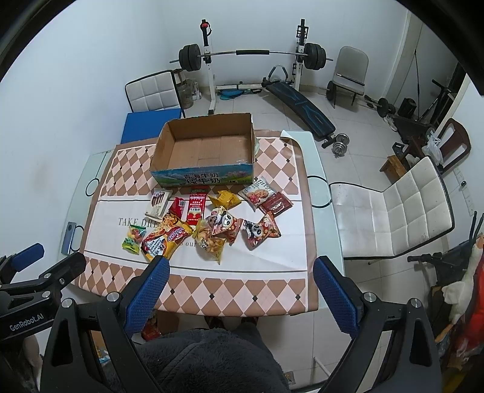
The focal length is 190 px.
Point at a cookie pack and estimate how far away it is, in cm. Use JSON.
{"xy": [257, 192], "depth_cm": 60.0}
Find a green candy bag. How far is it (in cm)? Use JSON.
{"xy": [133, 237], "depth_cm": 53.0}
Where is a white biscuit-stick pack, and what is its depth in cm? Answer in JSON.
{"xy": [159, 202], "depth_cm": 58.4}
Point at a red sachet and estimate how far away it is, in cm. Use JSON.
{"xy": [195, 206], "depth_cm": 59.2}
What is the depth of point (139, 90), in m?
1.026
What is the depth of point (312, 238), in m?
0.534
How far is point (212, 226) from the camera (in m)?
0.512
